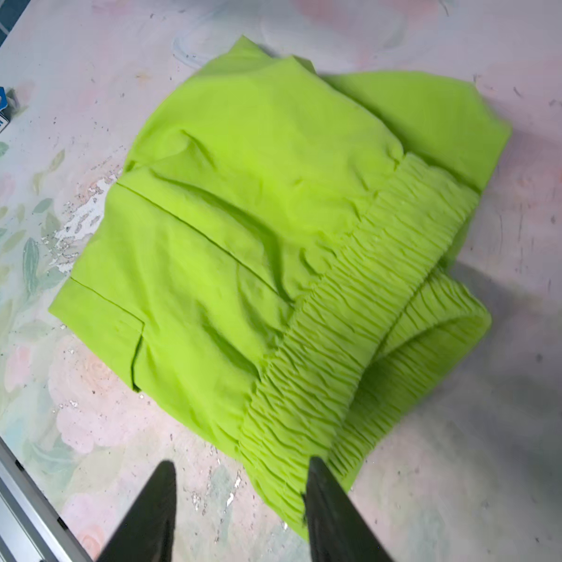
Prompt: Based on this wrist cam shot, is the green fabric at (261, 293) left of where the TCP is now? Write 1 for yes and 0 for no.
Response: 0

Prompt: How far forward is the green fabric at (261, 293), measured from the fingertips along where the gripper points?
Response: 115 millimetres

